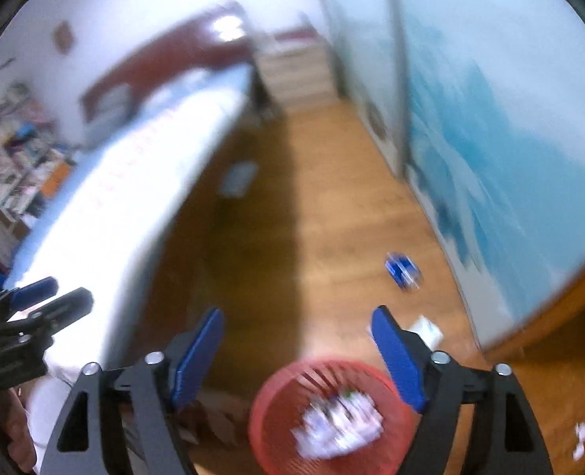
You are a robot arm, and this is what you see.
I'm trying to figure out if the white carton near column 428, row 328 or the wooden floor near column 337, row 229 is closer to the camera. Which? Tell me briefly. Should be the white carton.
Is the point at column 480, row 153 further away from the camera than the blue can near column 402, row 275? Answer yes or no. no
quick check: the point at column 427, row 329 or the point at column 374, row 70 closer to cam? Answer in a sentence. The point at column 427, row 329 is closest.
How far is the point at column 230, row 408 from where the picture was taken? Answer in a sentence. It's about 0.418 metres away.
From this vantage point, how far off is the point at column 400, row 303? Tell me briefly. Looks like 0.650 metres.
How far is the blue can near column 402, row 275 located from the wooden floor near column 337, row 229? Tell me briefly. Roughly 0.309 metres.
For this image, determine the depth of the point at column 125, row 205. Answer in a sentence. The depth is 0.391 metres.
